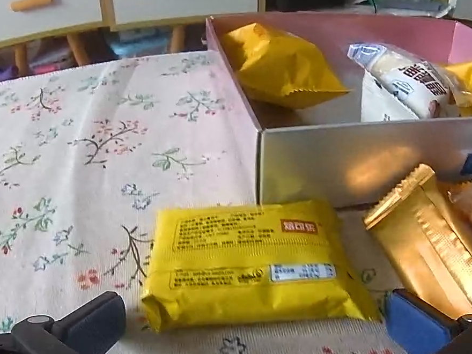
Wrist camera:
Tallying items from right to left across the image, does the flat yellow packet at (x=250, y=263) get tallied before the gold bar?
A: yes B: no
B
If the picture were rotated 90 degrees to the left, would the flat yellow packet at (x=250, y=263) sit above or below the gold bar?
A: below B: above
A
